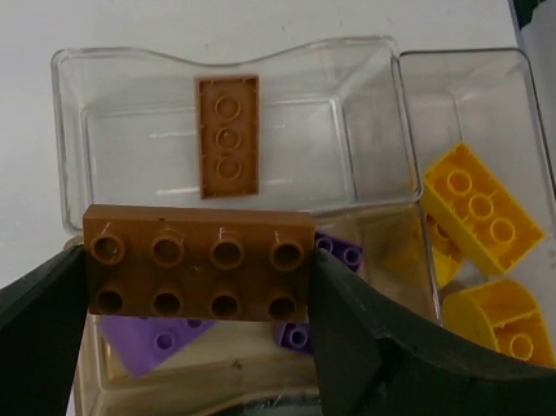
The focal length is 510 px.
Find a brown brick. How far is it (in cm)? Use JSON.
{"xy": [199, 260], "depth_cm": 13.5}
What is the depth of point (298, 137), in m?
0.30
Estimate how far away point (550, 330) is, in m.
0.30
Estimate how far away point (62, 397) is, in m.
0.12
